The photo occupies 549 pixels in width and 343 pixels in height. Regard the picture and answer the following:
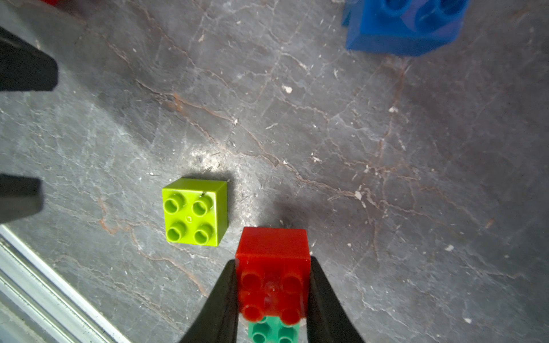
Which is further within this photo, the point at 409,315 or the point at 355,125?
the point at 409,315

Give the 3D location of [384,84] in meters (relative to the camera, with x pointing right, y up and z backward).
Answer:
(0.060, 0.041, -0.102)

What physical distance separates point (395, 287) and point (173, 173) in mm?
161

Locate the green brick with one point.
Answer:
[273,331]

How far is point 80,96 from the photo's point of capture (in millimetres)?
120

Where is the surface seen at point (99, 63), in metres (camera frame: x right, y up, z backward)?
(-0.102, 0.057, -0.115)

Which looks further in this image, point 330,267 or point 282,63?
point 330,267

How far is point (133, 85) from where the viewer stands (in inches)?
4.54

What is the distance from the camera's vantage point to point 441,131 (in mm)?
104

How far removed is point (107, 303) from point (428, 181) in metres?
0.245

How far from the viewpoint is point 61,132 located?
127 millimetres

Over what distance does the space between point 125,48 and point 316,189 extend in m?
0.136

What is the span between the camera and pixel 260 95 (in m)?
0.109

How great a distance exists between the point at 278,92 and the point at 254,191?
5.7 centimetres

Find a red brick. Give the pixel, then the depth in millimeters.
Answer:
[273, 261], 83 millimeters

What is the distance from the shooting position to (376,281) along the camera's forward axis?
12.7 centimetres

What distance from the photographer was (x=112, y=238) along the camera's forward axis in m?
0.140

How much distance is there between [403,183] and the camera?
0.112 metres
